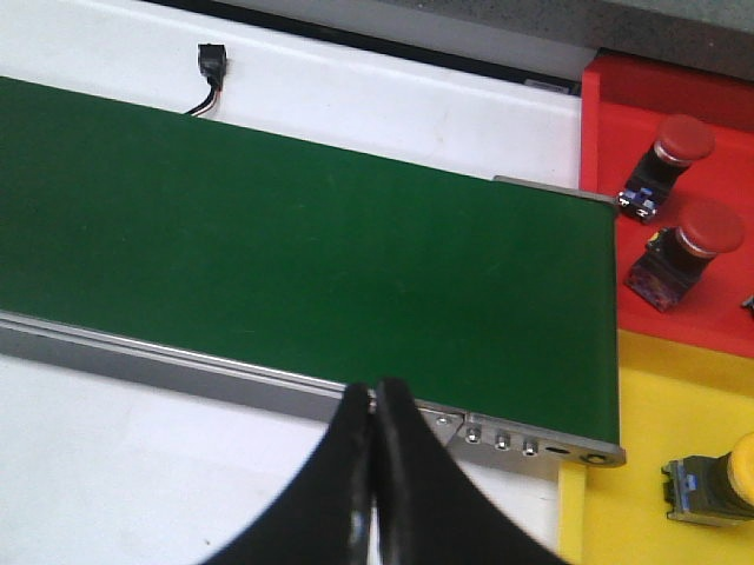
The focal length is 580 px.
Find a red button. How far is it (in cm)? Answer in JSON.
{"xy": [685, 135], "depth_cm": 37.9}
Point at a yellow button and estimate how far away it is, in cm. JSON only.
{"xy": [742, 456], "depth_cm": 27.5}
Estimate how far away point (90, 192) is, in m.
0.33
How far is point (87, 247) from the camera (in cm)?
31.0
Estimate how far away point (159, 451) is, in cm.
32.7
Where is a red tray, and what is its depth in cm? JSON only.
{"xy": [632, 93], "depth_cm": 48.6}
